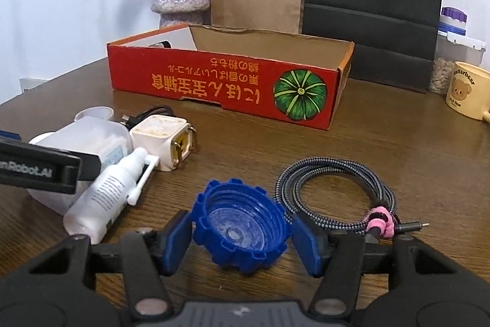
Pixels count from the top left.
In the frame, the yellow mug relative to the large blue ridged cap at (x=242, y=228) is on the right.
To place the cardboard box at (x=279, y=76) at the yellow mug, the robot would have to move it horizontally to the right in the image.
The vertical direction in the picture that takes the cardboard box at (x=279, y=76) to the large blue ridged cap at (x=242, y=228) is down.
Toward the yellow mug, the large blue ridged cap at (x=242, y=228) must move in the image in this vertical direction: up.
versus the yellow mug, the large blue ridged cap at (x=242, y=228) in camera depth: closer
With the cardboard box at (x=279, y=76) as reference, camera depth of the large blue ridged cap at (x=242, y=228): closer.
